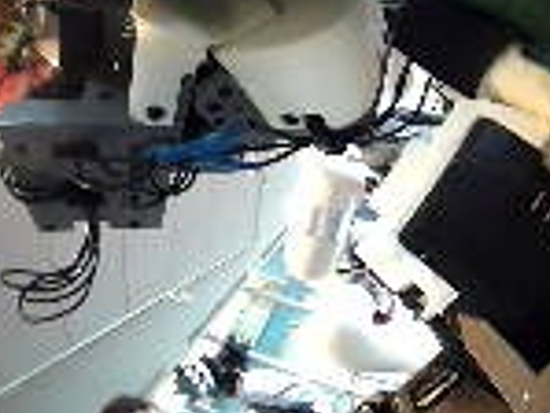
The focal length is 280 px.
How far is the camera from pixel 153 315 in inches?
85.99

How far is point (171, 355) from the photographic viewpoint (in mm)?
2529

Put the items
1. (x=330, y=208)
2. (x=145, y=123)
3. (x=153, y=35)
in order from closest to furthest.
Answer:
(x=153, y=35) → (x=145, y=123) → (x=330, y=208)

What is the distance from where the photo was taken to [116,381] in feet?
6.034

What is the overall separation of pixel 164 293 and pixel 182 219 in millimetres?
666

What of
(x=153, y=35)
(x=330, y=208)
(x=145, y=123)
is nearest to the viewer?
(x=153, y=35)

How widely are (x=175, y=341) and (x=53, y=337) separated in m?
1.438

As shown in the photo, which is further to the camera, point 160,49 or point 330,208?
point 330,208

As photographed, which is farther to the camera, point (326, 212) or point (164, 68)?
point (326, 212)

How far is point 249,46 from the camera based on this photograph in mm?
61

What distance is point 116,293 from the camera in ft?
5.811

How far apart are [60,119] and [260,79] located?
6.2cm

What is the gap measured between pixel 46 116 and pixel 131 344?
8.151 feet

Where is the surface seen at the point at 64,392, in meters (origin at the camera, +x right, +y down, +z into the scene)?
(-1.431, 1.226, 1.355)

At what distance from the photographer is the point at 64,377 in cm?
136.5

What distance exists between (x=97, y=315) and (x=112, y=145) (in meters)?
2.071

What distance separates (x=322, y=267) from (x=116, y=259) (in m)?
1.796

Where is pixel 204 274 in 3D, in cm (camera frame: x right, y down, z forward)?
(-73.4, 70.6, 281.9)

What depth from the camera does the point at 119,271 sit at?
177.4 centimetres

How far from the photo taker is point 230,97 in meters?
0.078

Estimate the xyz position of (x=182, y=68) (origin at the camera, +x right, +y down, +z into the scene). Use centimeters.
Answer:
(-2.4, -3.6, 6.7)

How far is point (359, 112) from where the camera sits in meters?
0.079
